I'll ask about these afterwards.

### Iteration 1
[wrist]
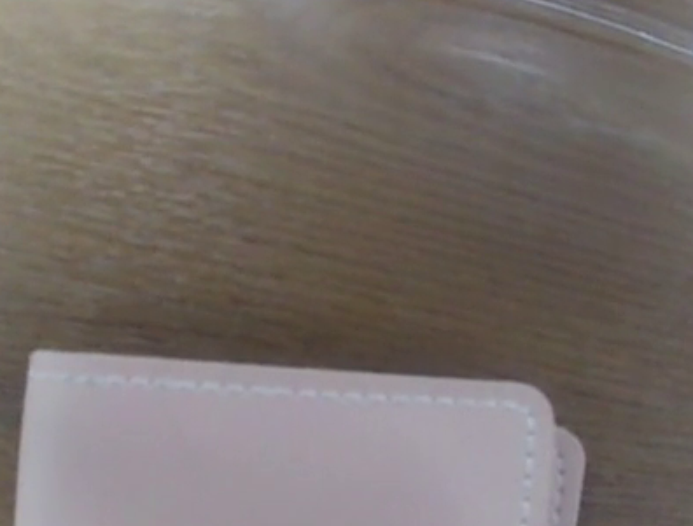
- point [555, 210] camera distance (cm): 11.4
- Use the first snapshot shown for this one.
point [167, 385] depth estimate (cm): 8.7

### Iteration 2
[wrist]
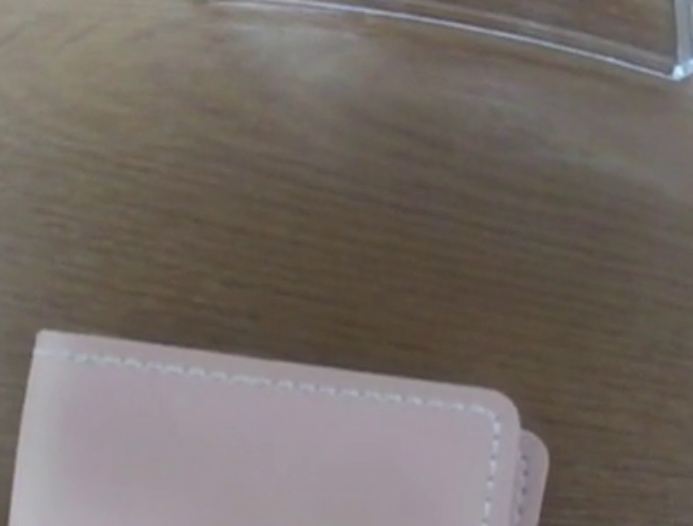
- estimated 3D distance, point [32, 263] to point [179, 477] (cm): 4.9
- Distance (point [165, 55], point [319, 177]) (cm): 3.8
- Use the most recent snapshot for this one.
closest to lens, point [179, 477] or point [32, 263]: point [179, 477]
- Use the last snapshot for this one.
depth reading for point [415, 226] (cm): 12.0
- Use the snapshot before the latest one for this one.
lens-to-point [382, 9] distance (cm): 12.0
